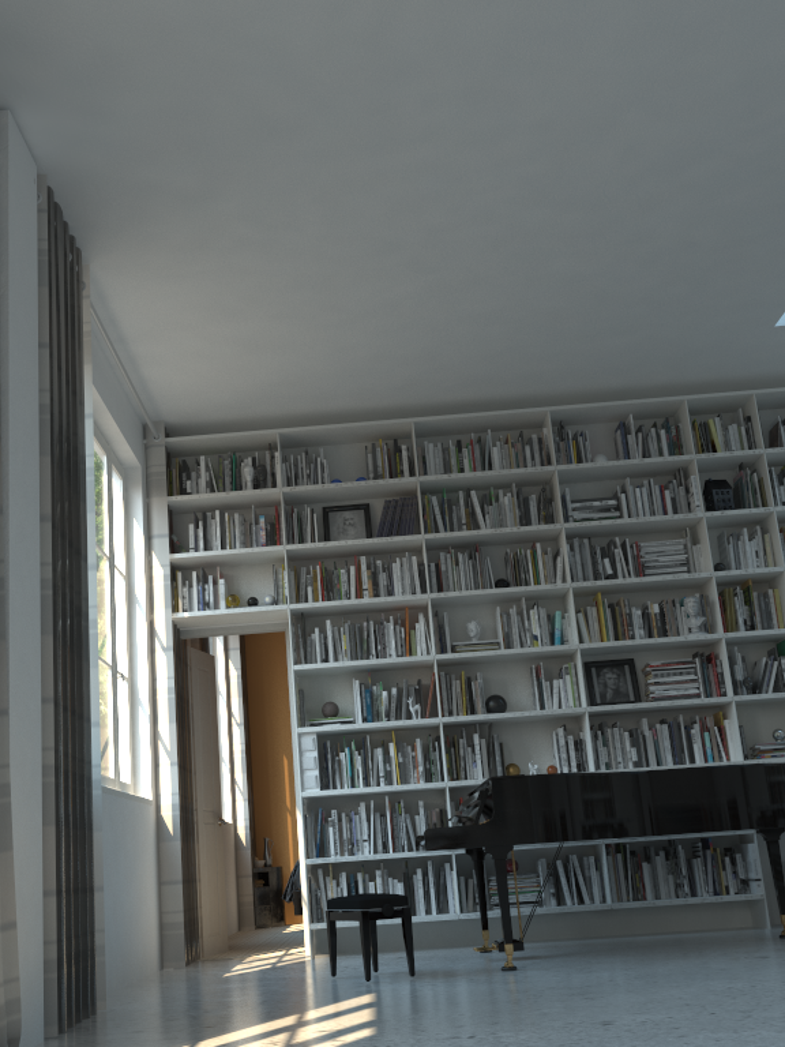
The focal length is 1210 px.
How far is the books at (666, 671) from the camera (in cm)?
720.1
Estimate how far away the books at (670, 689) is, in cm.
717.9
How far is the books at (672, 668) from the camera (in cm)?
720.8
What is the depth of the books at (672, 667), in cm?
720.5
